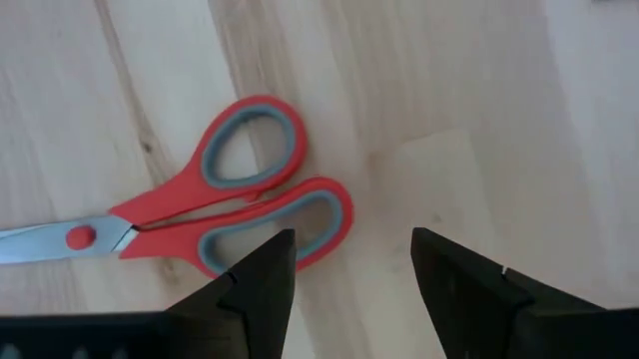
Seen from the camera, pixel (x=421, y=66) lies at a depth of 5.1 in.
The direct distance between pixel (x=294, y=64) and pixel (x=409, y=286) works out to 4.0 in.
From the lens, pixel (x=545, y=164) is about 5.2 in away.
